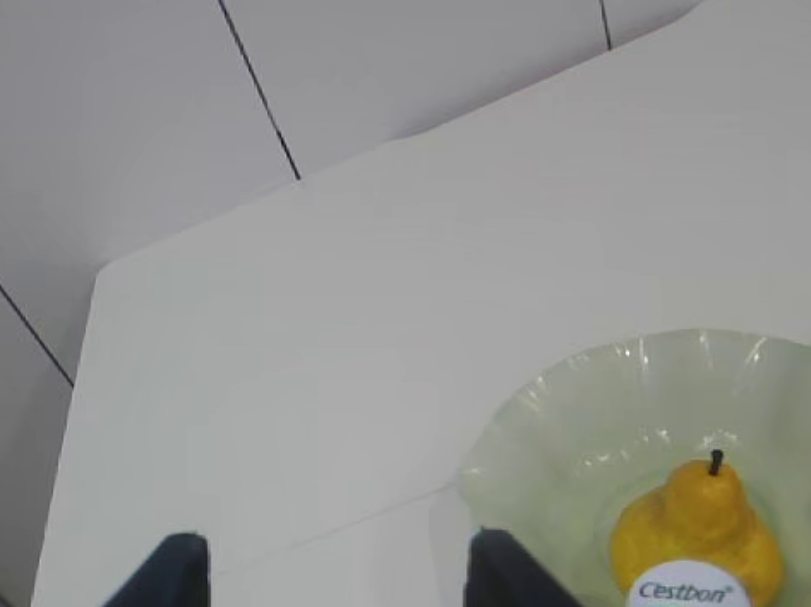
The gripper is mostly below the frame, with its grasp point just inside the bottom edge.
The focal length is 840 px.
Is the pear at (696, 528) still farther away than 51 centimeters along the line the tool tip is pointing? No
how much to nudge the hand left or right for the pear at (696, 528)
I need it in cm. right by 16.5
